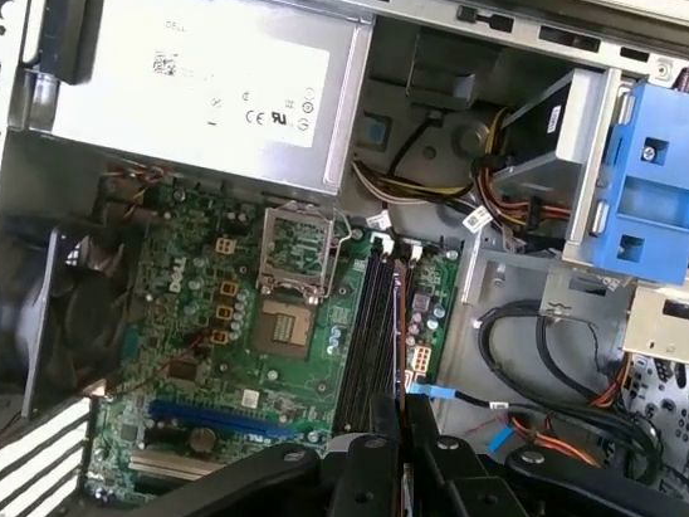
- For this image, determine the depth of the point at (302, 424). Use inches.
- 14.7 inches
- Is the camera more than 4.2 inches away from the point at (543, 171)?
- Yep
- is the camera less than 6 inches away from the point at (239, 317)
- Nope
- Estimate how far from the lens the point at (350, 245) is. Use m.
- 0.365 metres
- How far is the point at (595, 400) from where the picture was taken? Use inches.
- 13.7 inches
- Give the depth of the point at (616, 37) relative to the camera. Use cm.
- 20.7 centimetres
